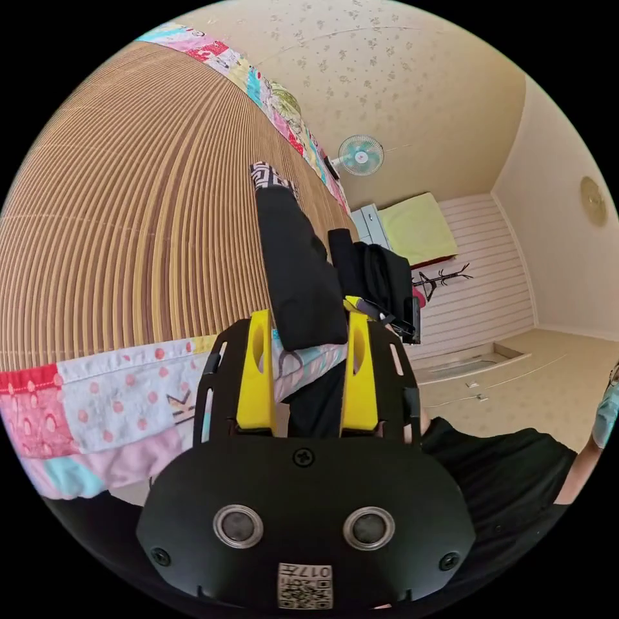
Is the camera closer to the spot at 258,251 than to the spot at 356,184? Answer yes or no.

yes

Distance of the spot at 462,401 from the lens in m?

1.25 meters

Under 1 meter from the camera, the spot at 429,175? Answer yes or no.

no

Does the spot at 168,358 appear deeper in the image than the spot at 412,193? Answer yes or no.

no

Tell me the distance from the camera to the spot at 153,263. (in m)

0.15 meters

